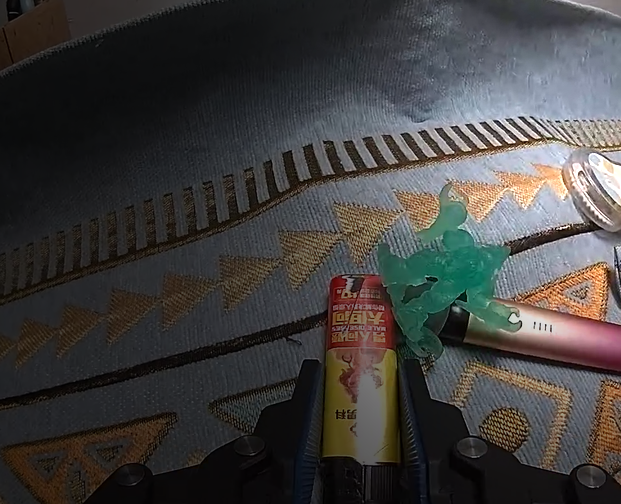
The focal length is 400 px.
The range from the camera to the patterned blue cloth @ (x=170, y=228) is 7.1 inches.
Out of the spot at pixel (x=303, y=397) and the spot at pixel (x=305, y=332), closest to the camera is the spot at pixel (x=303, y=397).
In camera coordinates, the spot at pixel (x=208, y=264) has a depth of 6.5 inches.
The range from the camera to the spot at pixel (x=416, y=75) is 7.4 inches.
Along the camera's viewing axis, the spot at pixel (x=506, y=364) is 5.0 inches out.
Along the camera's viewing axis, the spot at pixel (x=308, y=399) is 3.8 inches out.
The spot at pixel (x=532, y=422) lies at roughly 4.3 inches from the camera.
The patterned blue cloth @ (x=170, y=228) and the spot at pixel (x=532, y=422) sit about 6.8 inches from each other.
